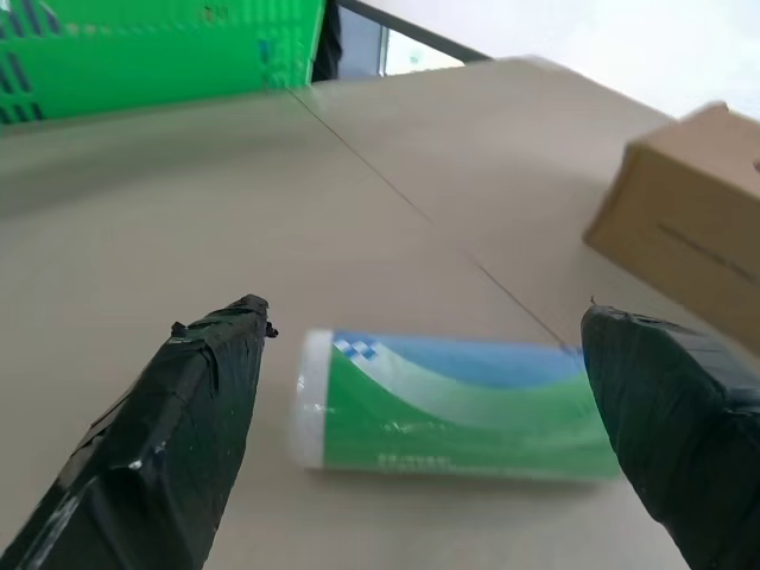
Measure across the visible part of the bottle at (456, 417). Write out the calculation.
Actual span ≈ 5.2 cm
Endpoints: (454, 474), (461, 341)
Span in pixels = √((461 - 454)² + (474 - 341)²) = 133 px
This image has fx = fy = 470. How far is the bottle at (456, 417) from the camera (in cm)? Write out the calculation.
Distance from the camera = focal length × actual span / span in pixels = 470 × 5.2 / 133 = 18.4 cm
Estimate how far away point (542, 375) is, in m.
0.18
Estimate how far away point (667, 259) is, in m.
0.30
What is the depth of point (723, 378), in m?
0.06
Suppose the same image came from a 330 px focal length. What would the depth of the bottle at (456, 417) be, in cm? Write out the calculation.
Distance from the camera = focal length × actual span / span in pixels = 330 × 5.2 / 133 = 12.9 cm
